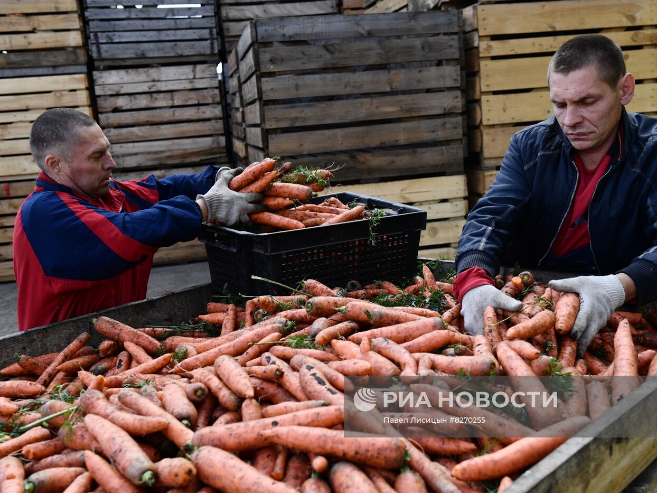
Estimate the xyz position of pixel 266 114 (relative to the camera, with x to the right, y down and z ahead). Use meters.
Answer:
(-0.59, -1.25, 5.64)

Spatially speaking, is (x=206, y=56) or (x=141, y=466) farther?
(x=206, y=56)

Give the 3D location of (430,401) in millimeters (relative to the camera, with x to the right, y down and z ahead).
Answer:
(347, 528, 2013)

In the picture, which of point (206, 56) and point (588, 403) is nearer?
point (588, 403)

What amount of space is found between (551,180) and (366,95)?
2.88 m

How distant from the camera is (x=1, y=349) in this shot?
2951mm

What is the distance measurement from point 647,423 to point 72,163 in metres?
3.20

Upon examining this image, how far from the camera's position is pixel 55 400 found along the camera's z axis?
2333 mm

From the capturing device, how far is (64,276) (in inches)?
129

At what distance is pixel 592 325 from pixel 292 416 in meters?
1.41

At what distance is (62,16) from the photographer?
787 cm

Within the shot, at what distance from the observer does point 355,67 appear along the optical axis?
19.3ft

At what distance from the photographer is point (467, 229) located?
3.36 metres

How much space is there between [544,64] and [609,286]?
3.82m

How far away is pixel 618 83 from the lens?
3.10 metres

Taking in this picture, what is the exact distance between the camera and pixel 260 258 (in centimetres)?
322

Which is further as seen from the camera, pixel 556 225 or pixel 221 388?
pixel 556 225

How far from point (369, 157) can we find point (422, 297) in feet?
9.75

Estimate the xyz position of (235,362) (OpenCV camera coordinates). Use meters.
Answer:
(-0.37, 0.46, 2.35)

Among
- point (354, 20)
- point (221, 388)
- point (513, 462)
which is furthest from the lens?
point (354, 20)

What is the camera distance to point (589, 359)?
2546mm

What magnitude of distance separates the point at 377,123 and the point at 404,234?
2.67 metres

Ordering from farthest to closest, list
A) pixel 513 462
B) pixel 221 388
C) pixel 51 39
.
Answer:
pixel 51 39 > pixel 221 388 > pixel 513 462
